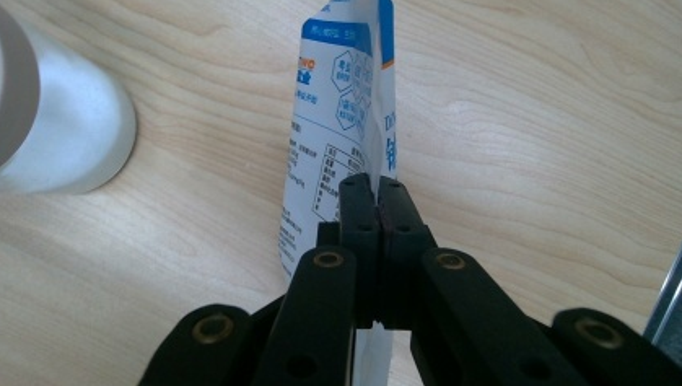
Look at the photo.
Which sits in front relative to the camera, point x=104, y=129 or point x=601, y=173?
point x=104, y=129
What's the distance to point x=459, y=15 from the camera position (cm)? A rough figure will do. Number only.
22
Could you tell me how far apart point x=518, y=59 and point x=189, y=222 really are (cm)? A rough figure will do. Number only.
23
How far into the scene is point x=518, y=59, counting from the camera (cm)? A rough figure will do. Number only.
23
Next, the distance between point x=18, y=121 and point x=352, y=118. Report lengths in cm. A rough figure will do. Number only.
12
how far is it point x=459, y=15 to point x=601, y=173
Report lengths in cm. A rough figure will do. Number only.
14
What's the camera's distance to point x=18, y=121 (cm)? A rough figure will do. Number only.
13
